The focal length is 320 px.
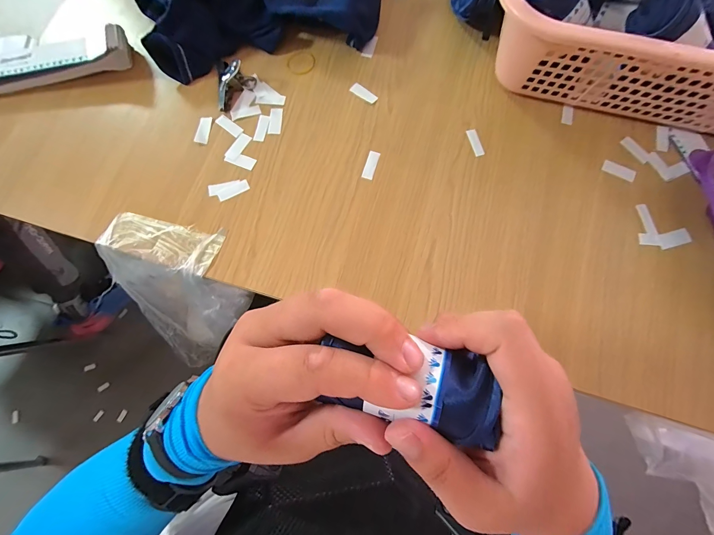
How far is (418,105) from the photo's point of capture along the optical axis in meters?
0.37

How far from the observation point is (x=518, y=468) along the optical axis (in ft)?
0.46

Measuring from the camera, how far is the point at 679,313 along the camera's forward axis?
307 mm

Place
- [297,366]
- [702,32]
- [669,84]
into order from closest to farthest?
1. [297,366]
2. [702,32]
3. [669,84]

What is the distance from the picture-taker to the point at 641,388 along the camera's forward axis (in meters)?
0.29

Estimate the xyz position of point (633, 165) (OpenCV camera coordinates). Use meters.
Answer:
(0.303, -0.111, 0.345)

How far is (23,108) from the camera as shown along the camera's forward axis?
371 millimetres

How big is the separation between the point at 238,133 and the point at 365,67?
0.17 m

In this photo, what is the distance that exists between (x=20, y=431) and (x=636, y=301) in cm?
162.8

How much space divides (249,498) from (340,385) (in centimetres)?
26.8

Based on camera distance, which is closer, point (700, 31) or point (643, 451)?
point (700, 31)

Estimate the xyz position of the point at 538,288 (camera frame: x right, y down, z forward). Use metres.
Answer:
(0.183, 0.021, 0.317)

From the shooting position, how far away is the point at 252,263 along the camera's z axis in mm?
325

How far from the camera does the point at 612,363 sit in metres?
0.30

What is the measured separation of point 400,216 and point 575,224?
18.6cm

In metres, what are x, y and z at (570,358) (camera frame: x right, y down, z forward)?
(0.200, 0.086, 0.295)

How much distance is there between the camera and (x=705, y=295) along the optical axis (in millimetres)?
311

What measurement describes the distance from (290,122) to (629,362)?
0.43 m

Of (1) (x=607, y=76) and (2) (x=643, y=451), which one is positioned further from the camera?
(2) (x=643, y=451)

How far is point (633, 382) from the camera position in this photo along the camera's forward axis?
0.29 metres

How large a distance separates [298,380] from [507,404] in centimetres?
9.2

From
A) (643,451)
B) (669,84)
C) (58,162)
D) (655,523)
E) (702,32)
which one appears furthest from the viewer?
(655,523)

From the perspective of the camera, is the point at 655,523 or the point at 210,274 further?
the point at 655,523
